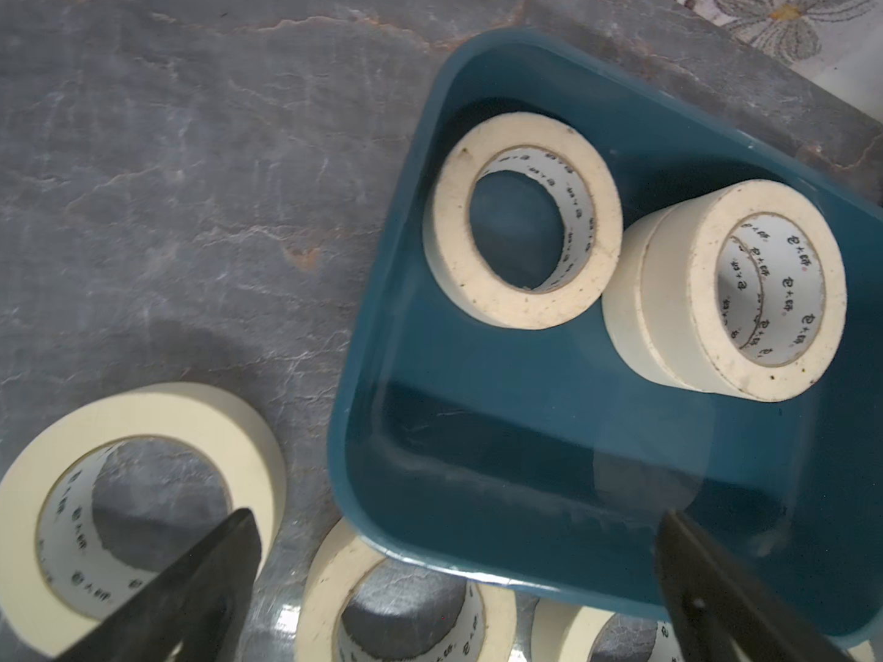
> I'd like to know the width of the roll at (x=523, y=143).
12 cm
